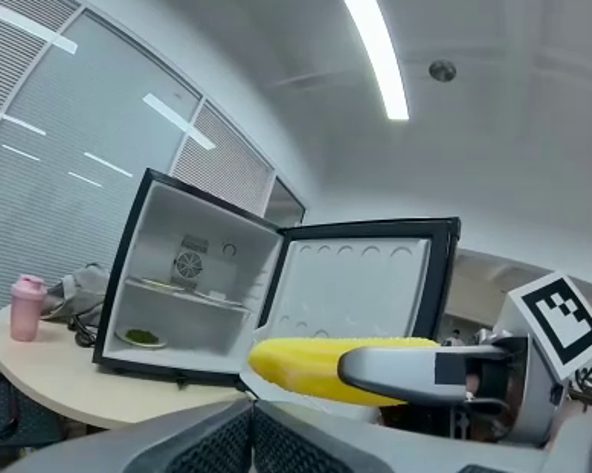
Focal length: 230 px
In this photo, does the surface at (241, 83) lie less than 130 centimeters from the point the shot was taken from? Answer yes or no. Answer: No
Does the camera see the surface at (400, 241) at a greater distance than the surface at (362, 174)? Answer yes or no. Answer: No
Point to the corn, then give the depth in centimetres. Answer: (325, 363), 15.5 centimeters
